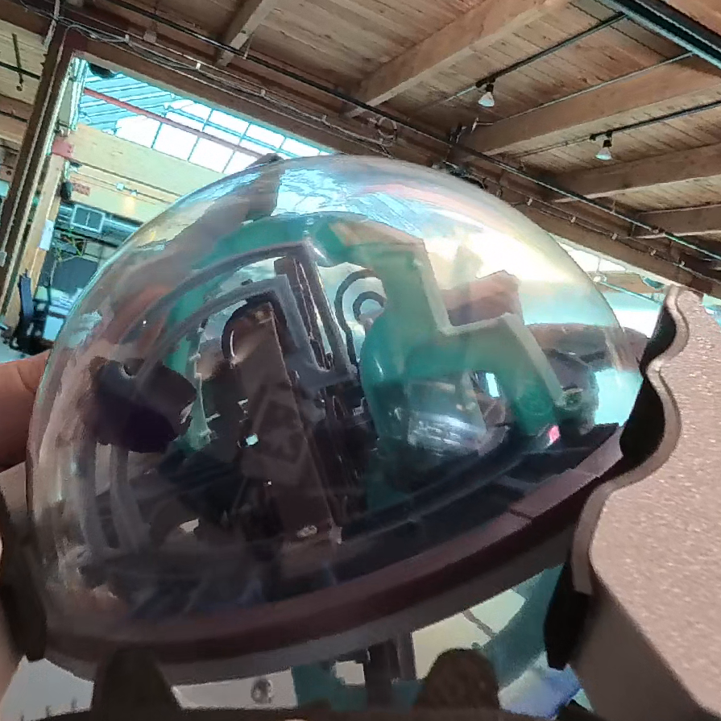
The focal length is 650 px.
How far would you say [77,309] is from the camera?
0.152 meters

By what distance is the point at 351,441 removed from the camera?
0.122 meters

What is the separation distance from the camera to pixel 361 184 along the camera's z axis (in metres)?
0.150

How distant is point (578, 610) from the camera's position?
2.97 inches

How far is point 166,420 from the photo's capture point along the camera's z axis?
0.416ft

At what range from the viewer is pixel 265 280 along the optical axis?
0.443 ft

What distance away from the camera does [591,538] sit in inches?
3.00

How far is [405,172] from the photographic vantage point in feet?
0.510

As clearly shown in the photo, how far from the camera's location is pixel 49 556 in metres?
0.122

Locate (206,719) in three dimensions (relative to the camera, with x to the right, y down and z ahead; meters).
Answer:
(-0.013, 0.029, 0.054)
